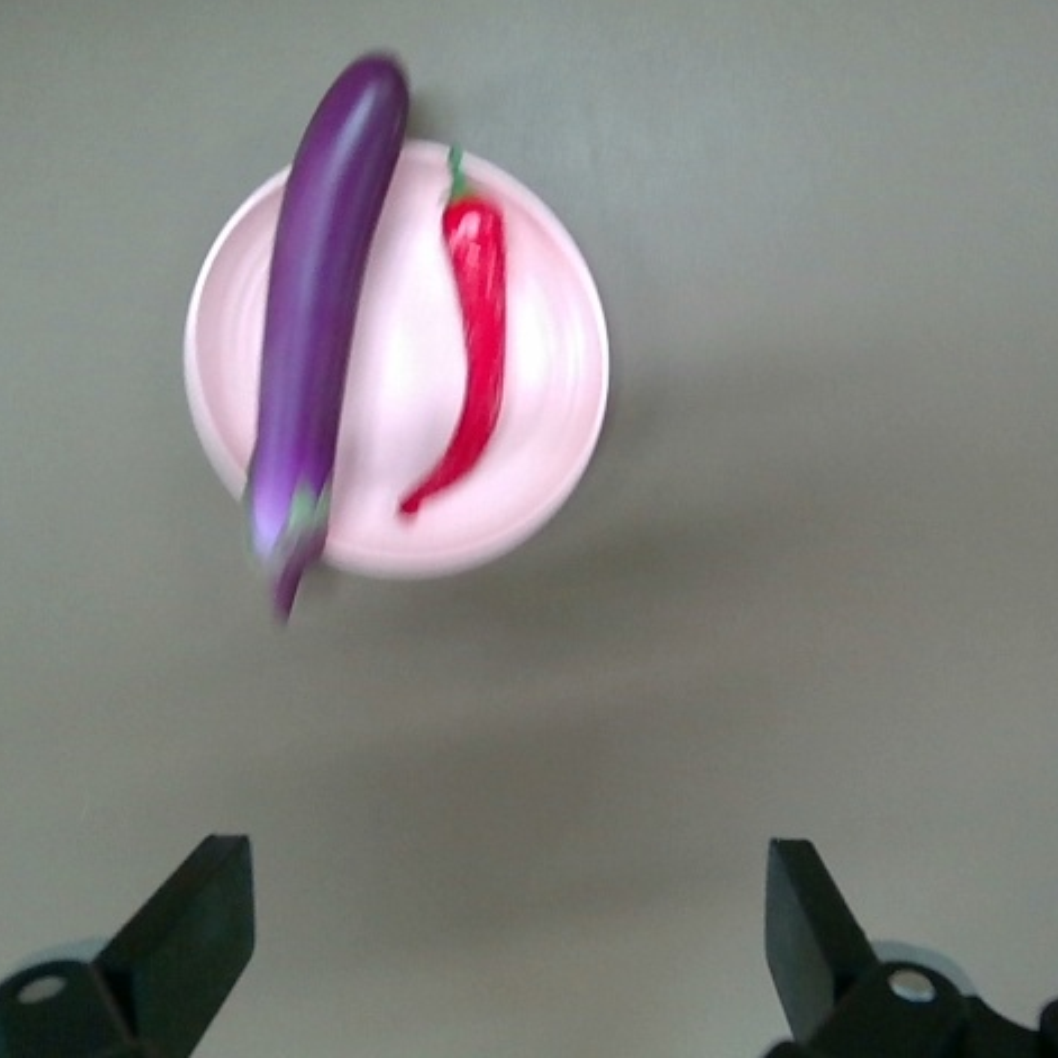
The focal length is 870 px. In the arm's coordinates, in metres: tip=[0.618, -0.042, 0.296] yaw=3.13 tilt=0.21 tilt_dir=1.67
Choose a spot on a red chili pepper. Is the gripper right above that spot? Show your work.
Red chili pepper: at (475, 232)
Going straight down, the gripper lands at: (533, 490)
Gap right in the picture ≈ -0.023 m
Gap up in the picture ≈ 0.122 m
Picture right, in the arm's axes = (cos(yaw), sin(yaw)) = (cos(3.13), sin(3.13)) = (-1.000, 0.012)
Picture up, in the arm's axes = (-sin(yaw), cos(yaw)) = (-0.012, -1.000)
Move = gap right × picture right + gap up × picture up = -0.023 × (-1.000, 0.012) + 0.122 × (-0.012, -1.000) = (0.022, -0.122) m
Target = tip + move = (0.618, -0.042) + (0.022, -0.122) = (0.640, -0.164) m
Distance to move = √(0.022² + (-0.122)²) = 0.124 m
Lined up (within 0.02 m)? 0.124 ≥ 0.02, so no
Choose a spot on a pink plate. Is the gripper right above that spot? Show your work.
Pink plate: at (409, 360)
Going straight down, the gripper lands at: (533, 490)
Gap right in the picture ≈ -0.059 m
Gap up in the picture ≈ 0.063 m
Picture right, in the arm's axes = (cos(yaw), sin(yaw)) = (cos(3.13), sin(3.13)) = (-1.000, 0.012)
Picture up, in the arm's axes = (-sin(yaw), cos(yaw)) = (-0.012, -1.000)
Move = gap right × picture right + gap up × picture up = -0.059 × (-1.000, 0.012) + 0.063 × (-0.012, -1.000) = (0.058, -0.064) m
Target = tip + move = (0.618, -0.042) + (0.058, -0.064) = (0.676, -0.106) m
Distance to move = √(0.058² + (-0.064)²) = 0.086 m
Lined up (within 0.02 m)? 0.086 ≥ 0.02, so no
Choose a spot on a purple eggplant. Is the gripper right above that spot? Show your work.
Purple eggplant: at (349, 149)
Going straight down, the gripper lands at: (533, 490)
Gap right in the picture ≈ -0.070 m
Gap up in the picture ≈ 0.153 m
Picture right, in the arm's axes = (cos(yaw), sin(yaw)) = (cos(3.13), sin(3.13)) = (-1.000, 0.012)
Picture up, in the arm's axes = (-sin(yaw), cos(yaw)) = (-0.012, -1.000)
Move = gap right × picture right + gap up × picture up = -0.070 × (-1.000, 0.012) + 0.153 × (-0.012, -1.000) = (0.068, -0.154) m
Target = tip + move = (0.618, -0.042) + (0.068, -0.154) = (0.686, -0.196) m
Distance to move = √(0.068² + (-0.154)²) = 0.168 m
Lined up (within 0.02 m)? 0.168 ≥ 0.02, so no
